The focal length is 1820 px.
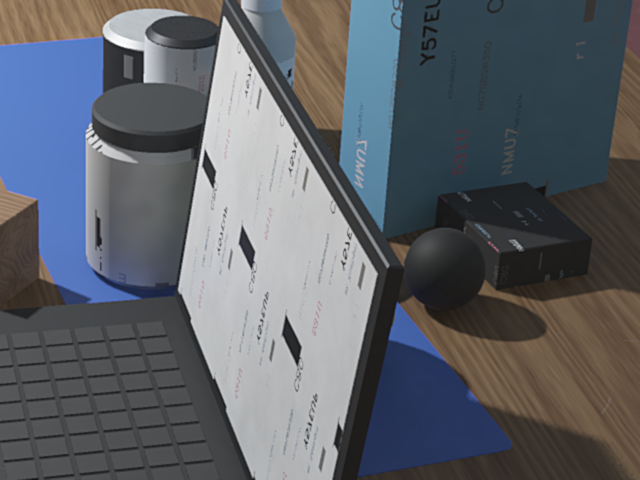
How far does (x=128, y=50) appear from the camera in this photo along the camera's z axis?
4.135 feet

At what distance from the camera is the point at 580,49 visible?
1287mm

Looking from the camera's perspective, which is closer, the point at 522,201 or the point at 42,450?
the point at 42,450

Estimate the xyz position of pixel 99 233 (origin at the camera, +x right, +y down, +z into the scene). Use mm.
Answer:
(-141, -4, 1166)

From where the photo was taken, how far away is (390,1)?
1187 mm

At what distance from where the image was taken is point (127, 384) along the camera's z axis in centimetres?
105.3

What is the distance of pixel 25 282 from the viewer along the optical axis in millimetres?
1169

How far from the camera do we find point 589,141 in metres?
1.334

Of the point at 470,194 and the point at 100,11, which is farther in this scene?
the point at 100,11

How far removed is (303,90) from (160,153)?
1.201ft

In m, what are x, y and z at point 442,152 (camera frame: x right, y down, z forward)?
(0.085, -0.060, 1.254)

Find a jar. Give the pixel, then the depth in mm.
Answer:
(141, 181), 1134 mm

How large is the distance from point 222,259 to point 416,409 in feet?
0.481

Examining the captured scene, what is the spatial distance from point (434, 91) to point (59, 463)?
1.297 feet

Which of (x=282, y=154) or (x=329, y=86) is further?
(x=329, y=86)

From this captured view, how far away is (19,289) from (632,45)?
3.114 m

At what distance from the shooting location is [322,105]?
1.456 metres

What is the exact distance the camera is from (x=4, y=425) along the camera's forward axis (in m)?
1.009
